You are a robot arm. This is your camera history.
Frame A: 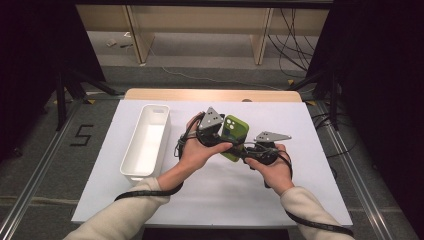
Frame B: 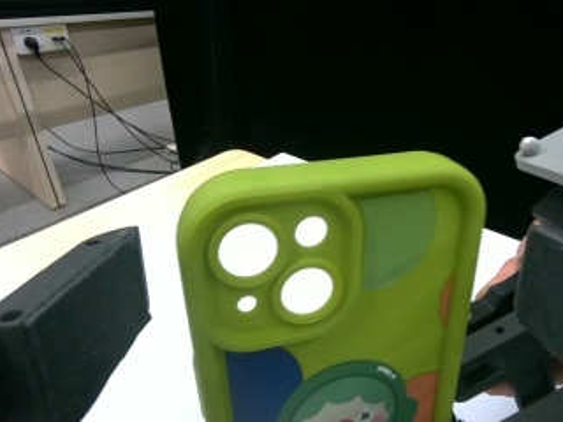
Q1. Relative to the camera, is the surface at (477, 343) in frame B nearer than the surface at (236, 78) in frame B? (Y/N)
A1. Y

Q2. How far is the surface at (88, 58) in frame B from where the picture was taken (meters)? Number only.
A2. 1.46

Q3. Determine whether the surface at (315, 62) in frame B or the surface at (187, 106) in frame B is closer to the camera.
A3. surface at (315, 62) in frame B

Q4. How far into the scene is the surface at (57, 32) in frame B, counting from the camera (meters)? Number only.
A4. 1.32

